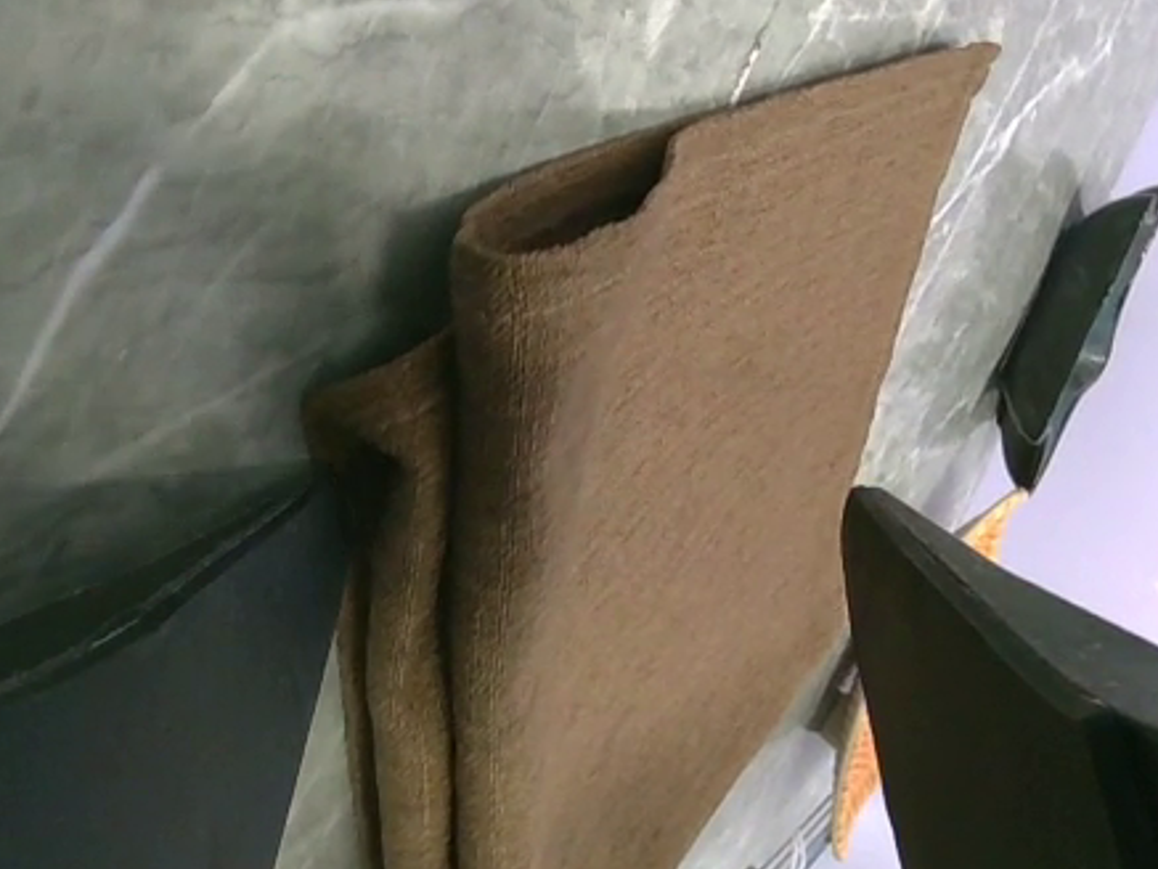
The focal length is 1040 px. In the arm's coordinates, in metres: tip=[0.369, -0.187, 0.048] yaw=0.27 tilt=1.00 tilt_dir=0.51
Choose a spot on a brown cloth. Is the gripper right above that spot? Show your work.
Brown cloth: at (761, 253)
Where the gripper would land: (542, 475)
Gap right in the picture ≈ 0.101 m
Gap up in the picture ≈ -0.020 m, after correcting for the viewing angle (in raw pixels, the point is above the landing spot)
Picture right, in the arm's axes = (cos(yaw), sin(yaw)) = (cos(0.27), sin(0.27)) = (0.964, 0.267)
Picture up, in the arm's axes = (-sin(yaw), cos(yaw)) = (-0.267, 0.964)
Move = gap right × picture right + gap up × picture up = 0.101 × (0.964, 0.267) + (-0.020) × (-0.267, 0.964) = (0.103, 0.008) m
Goal = tip + move = (0.369, -0.187) + (0.103, 0.008) = (0.472, -0.179) m
Distance to move = √(0.103² + 0.008²) = 0.103 m
Lined up (within 0.02 m)? 0.103 ≥ 0.02, so no
